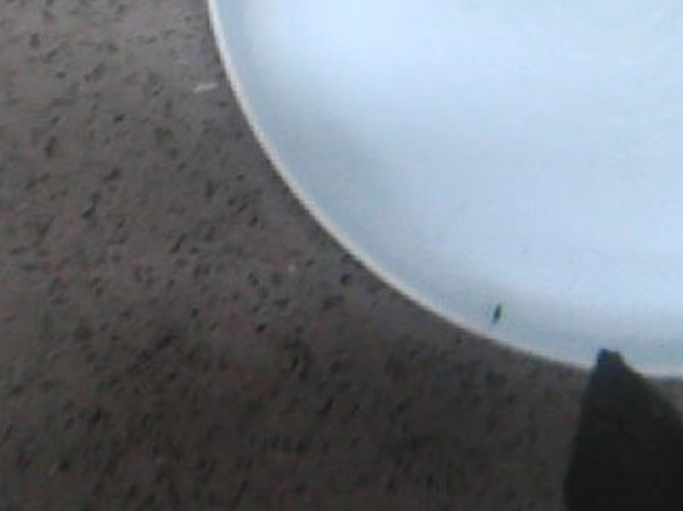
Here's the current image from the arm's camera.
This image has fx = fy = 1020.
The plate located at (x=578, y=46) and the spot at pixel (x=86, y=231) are 12.0 cm apart.
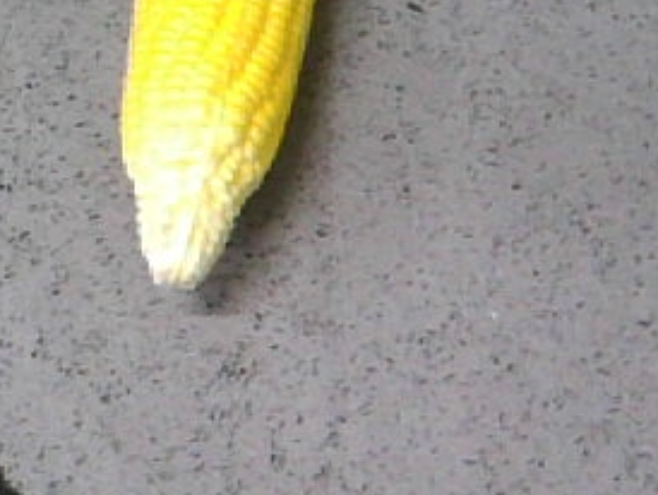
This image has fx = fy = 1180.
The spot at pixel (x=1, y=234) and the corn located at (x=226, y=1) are 8.7 cm apart.
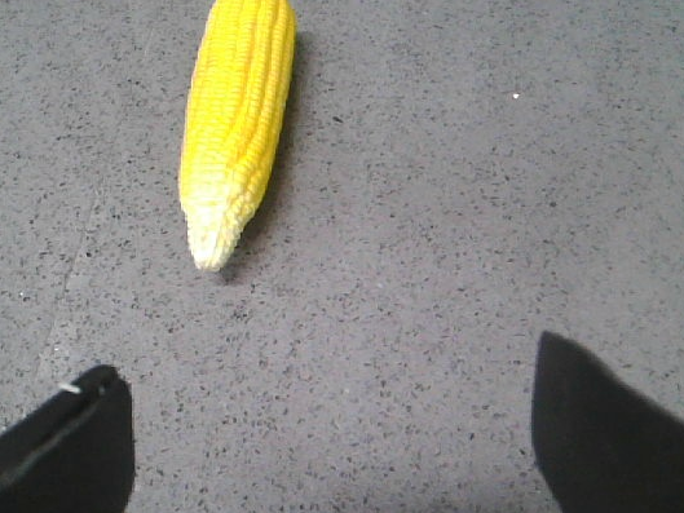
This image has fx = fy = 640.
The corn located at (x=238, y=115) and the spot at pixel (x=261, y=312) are 9.4 cm apart.
